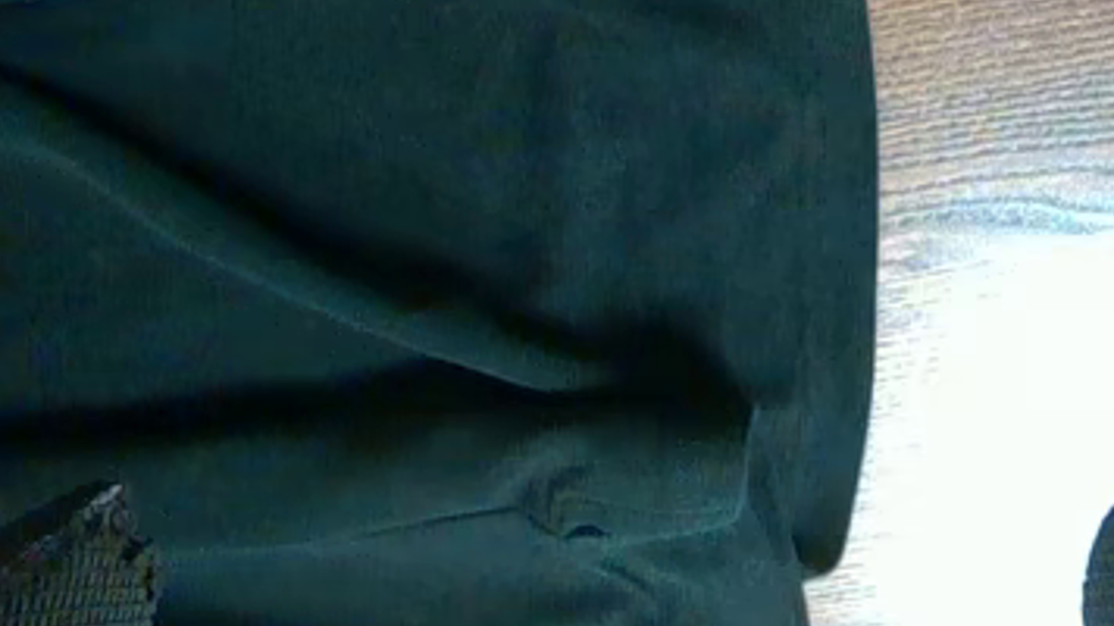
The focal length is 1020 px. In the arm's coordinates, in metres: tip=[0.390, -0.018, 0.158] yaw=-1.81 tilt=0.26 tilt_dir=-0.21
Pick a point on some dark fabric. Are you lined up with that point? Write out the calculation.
Dark fabric: pixel (255, 158)
Spot straight below the gripper: (624, 196)
Gap right in the image ≈ -0.095 m
Gap up in the image ≈ 0.009 m
Image right, in the arm's axes = (cos(yaw), sin(yaw)) = (cos(-1.81), sin(-1.81)) = (-0.237, -0.972)
Image up, in the arm's axes = (-sin(yaw), cos(yaw)) = (0.972, -0.237)
Move = gap right × image right + gap up × image up = -0.095 × (-0.237, -0.972) + 0.009 × (0.972, -0.237) = (0.031, 0.090) m
Target = tip + move = (0.390, -0.018) + (0.031, 0.090) = (0.421, 0.072) m
Distance to move = √(0.031² + 0.090²) = 0.095 m
Lined up (within 0.02 m)? 0.095 ≥ 0.02, so no
